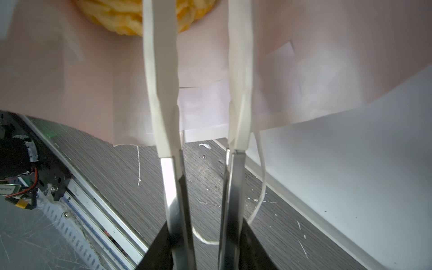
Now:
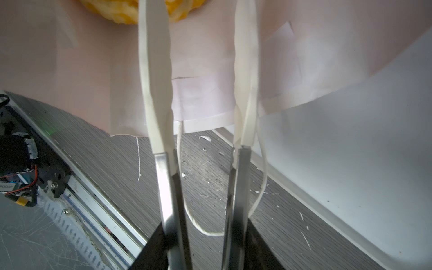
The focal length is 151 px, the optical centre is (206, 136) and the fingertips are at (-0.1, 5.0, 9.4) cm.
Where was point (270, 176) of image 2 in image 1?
[268, 186]
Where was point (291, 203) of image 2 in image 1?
[289, 212]
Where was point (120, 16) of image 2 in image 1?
[123, 29]
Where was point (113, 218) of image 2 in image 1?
[113, 222]
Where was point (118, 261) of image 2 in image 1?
[116, 264]
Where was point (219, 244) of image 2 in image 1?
[217, 250]
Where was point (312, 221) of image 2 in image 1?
[309, 230]
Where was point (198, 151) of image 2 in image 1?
[198, 159]
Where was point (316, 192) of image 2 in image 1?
[313, 203]
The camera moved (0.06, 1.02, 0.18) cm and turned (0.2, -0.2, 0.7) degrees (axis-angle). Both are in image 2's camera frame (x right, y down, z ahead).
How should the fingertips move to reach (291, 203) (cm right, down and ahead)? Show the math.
In image 1: (289, 212)
Lens distortion: small
Corrected for the turn = (289, 212) rotated by (-0.2, 0.2, -0.7) degrees = (291, 212)
Parallax in y = 212 − 203 = 9 px, too small to triangulate
Estimated depth ≈ 17.1 cm
Right of the camera ≈ 9.6 cm
Down from the camera ≈ 7.1 cm
Offset = (right, down, depth) − fingertips = (9.6, 7.1, 17.1) − (-0.1, 5.0, 9.4) = (9.7, 2.1, 7.7) cm
Is that point where the fingertips would close? no
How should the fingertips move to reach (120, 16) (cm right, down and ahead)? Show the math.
In image 1: (123, 29)
Lens distortion: small
Corrected for the turn = (123, 29) rotated by (-0.2, 0.2, -0.7) degrees = (123, 31)
Parallax in y = 31 − 16 = 15 px
Pixels from centre = 31 − 136 = -105 px
Depth = (focal length × move down − pixels from centre × move ahead) ÷ parallax = (151 × 1.02 − (-105) × 0.18) ÷ 15 = (154.02 − (-18.9)) ÷ 15 = 172.92 ÷ 15 = 11.5 cm
Right of the camera ≈ -6.6 cm
Down from the camera ≈ -8.5 cm
Offset = (right, down, depth) − fingertips = (-6.6, -8.5, 11.5) − (-0.1, 5.0, 9.4) = (-6.5, -13.5, 2.1) cm
Is that point where the fingertips would close? no
